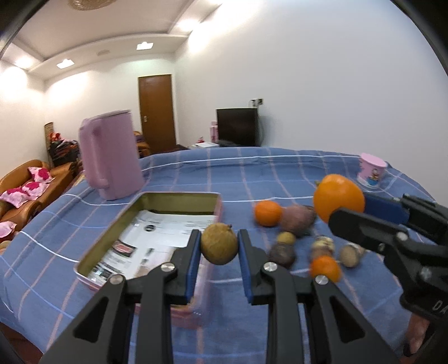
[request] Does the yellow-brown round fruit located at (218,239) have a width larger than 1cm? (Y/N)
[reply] Y
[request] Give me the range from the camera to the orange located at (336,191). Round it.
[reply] roughly 9cm
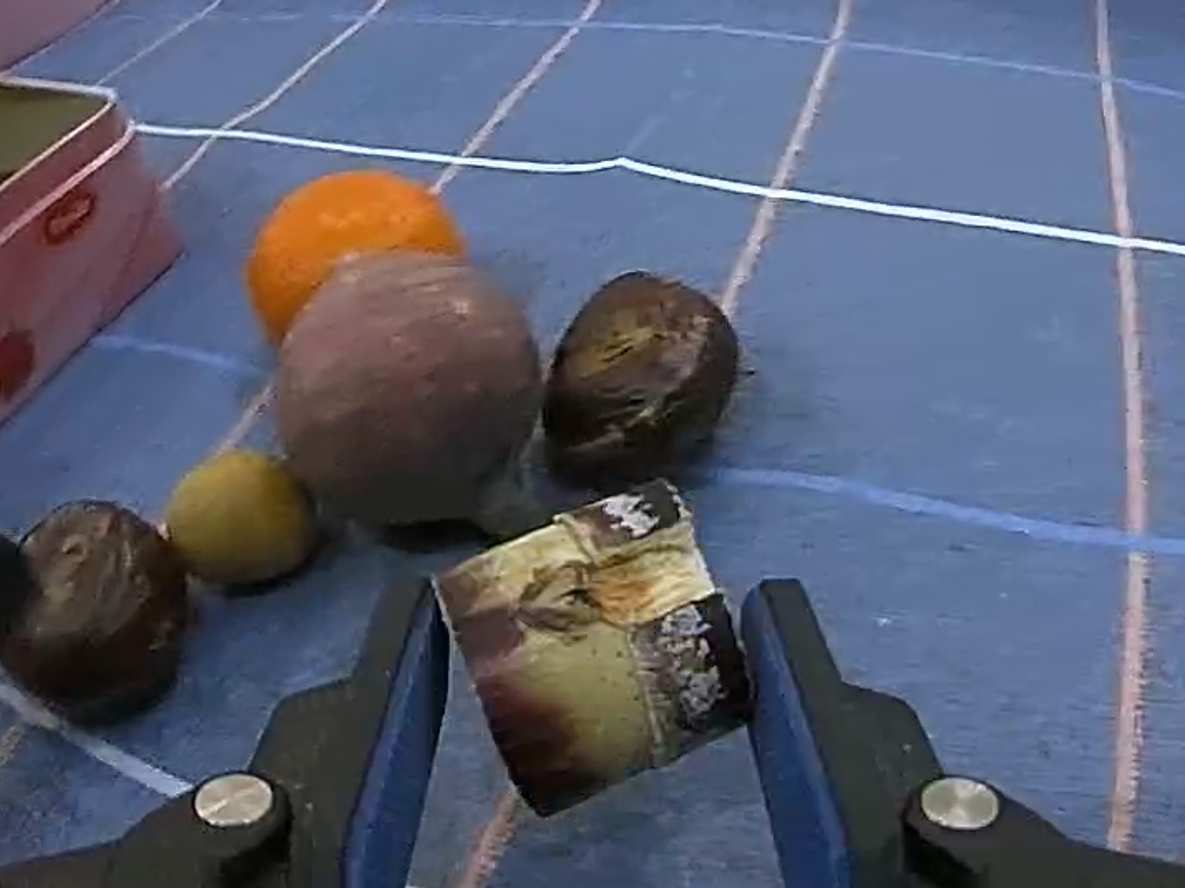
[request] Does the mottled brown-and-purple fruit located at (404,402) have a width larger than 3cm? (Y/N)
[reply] Y
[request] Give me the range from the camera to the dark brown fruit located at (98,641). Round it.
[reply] roughly 15cm
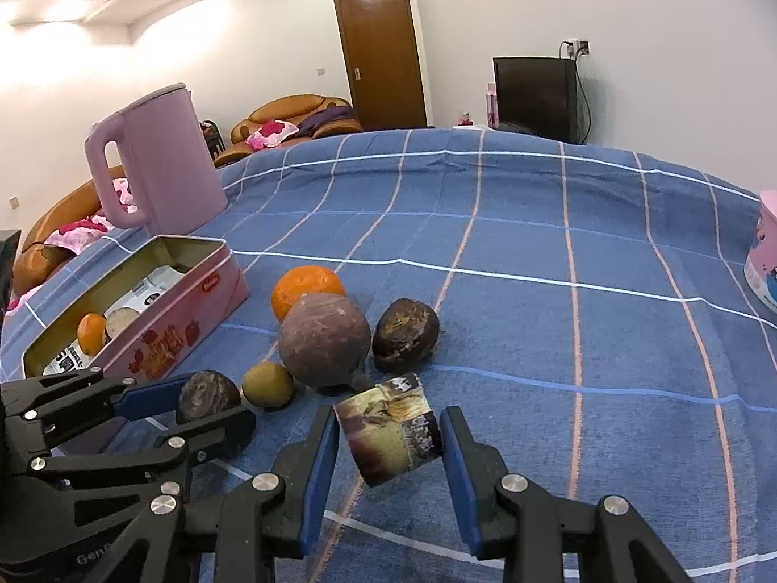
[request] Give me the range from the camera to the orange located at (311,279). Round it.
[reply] roughly 21cm
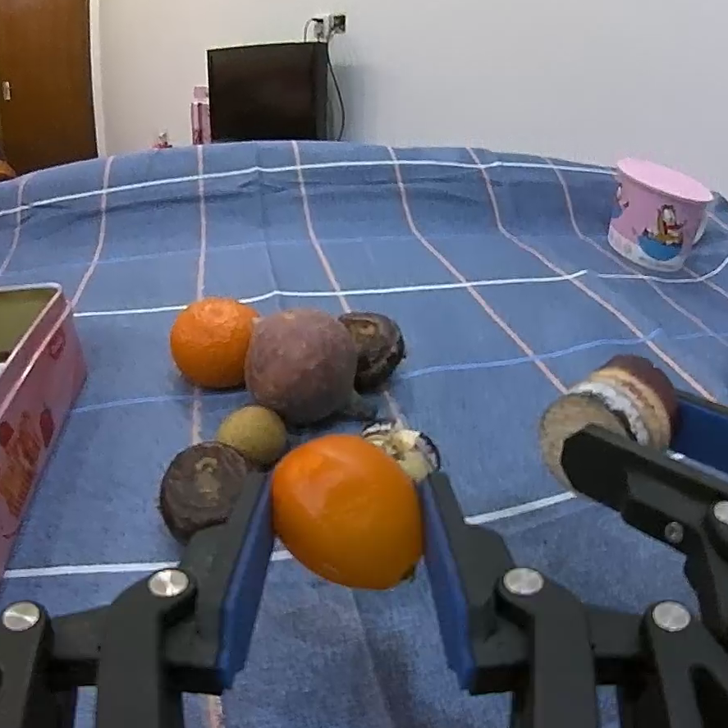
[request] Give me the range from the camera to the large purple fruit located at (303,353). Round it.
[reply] roughly 19cm
